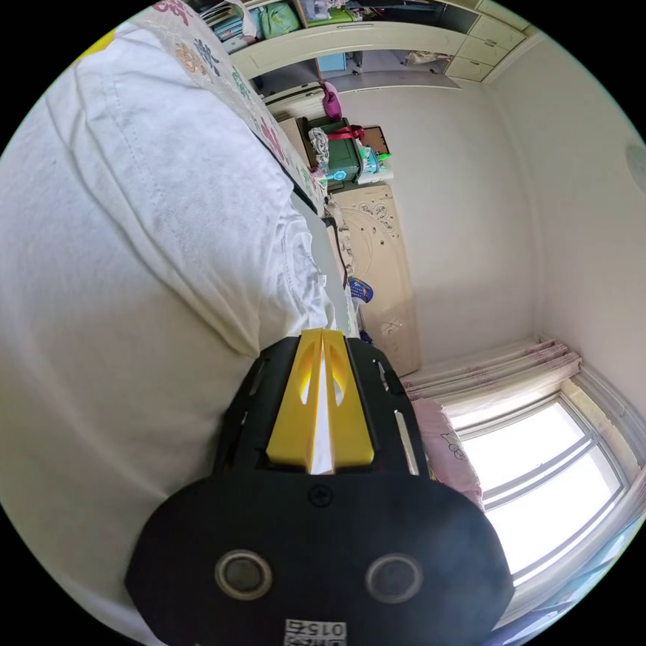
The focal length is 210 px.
Measured point to point, the surface at (493, 329) and the surface at (422, 253) are 1.52 meters apart.
distance from the surface at (470, 277) to the surface at (423, 175) is roughly 1.33 meters
Out of the surface at (423, 175) and the surface at (470, 277), the one further from the camera is the surface at (470, 277).
The camera depth at the surface at (493, 329) is 2.34 meters.
The estimated distance from the surface at (491, 342) to the surface at (484, 334) is 0.21 meters.
The camera sees the surface at (359, 200) at a depth of 1.93 meters.
The distance from the camera to the surface at (422, 253) comes out to 2.18 meters.
Along the camera's viewing axis, the surface at (484, 334) is 2.38 meters out.
